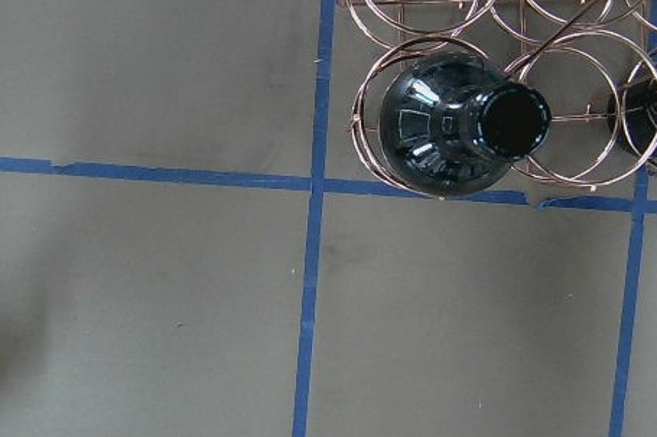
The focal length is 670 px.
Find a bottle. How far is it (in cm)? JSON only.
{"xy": [455, 124], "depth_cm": 28.0}
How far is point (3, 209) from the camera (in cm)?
47.7
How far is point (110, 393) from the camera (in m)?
0.489
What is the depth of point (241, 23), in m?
0.472
